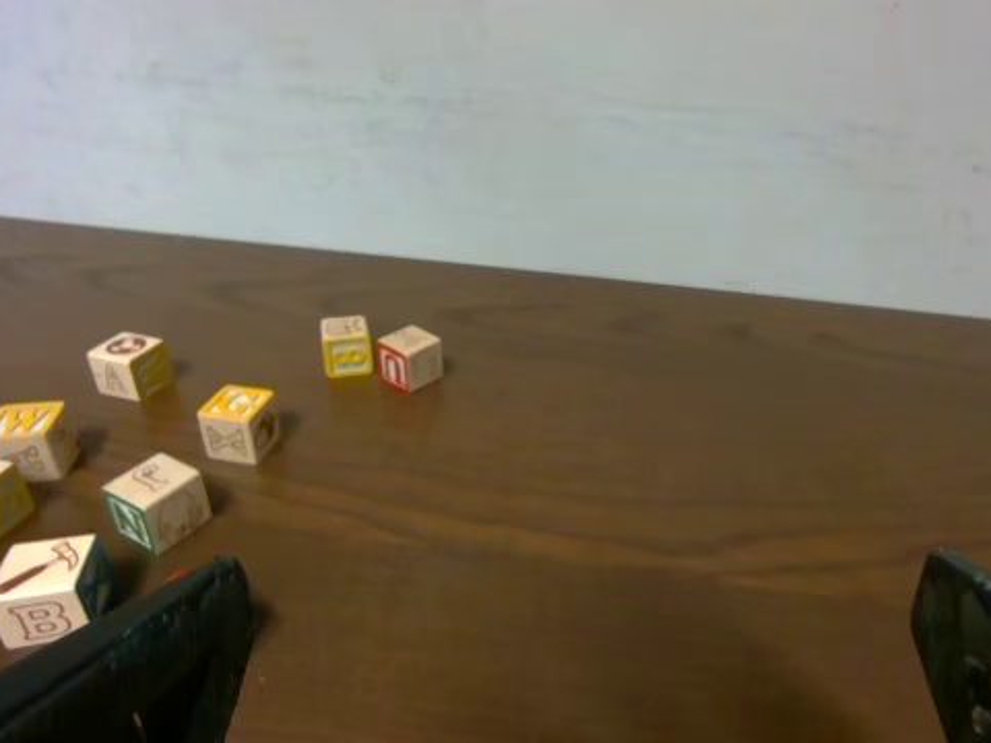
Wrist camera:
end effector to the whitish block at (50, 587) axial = 124 millimetres
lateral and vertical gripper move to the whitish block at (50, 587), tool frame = left by 201 millimetres, down by 112 millimetres
